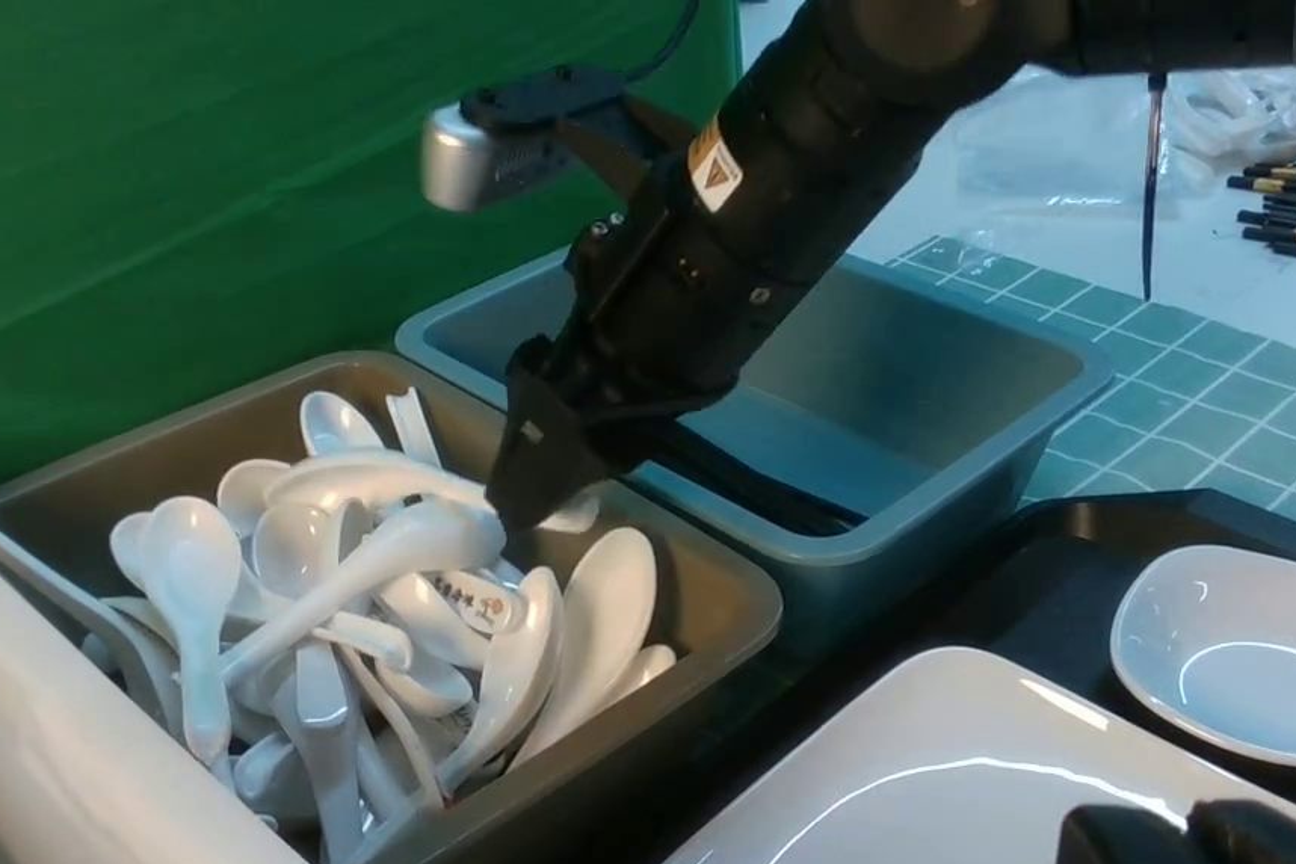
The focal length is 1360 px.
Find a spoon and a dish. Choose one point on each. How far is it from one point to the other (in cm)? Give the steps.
Spoon: pixel (524, 654), depth ≈ 53.6 cm
Dish: pixel (1275, 651), depth ≈ 60.1 cm
Offset across the image ≈ 32.4 cm
Depth offset = 60.1 - 53.6 = 6.5 cm
Total distance = √(offset across the image² + depth offset²) = √(32.4² + 6.5²) = 33.0 cm
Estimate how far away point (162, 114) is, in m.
0.591
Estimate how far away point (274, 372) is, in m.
0.684
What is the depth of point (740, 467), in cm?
74.4
